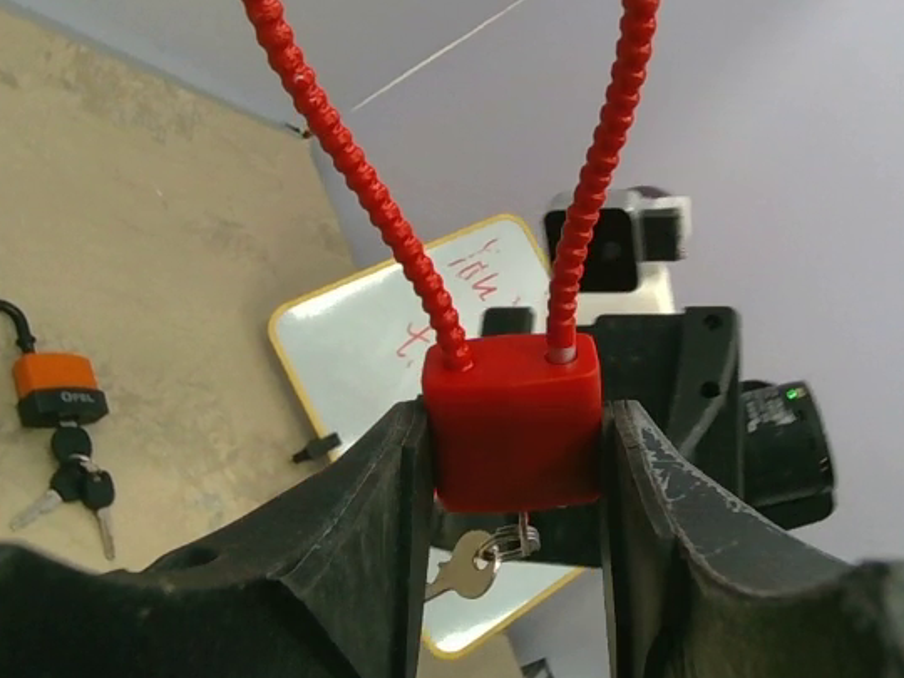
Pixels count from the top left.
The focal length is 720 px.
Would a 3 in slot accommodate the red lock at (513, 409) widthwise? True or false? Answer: true
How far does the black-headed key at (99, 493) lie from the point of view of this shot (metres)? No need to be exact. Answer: approximately 0.43 m
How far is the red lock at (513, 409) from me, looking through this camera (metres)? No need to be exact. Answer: approximately 0.13 m
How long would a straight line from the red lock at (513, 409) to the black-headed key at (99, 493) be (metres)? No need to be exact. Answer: approximately 0.42 m
